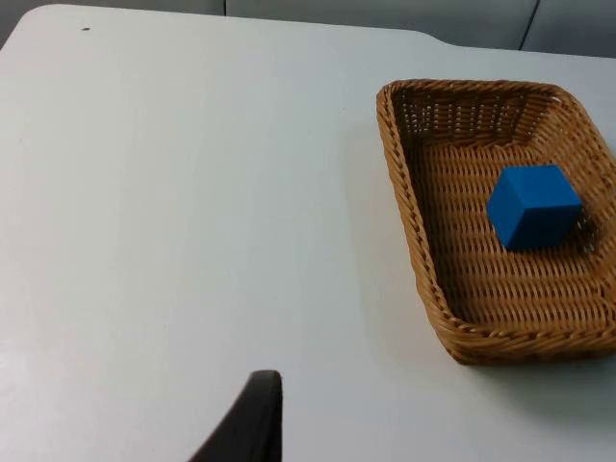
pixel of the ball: no ball in view
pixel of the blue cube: (534,204)
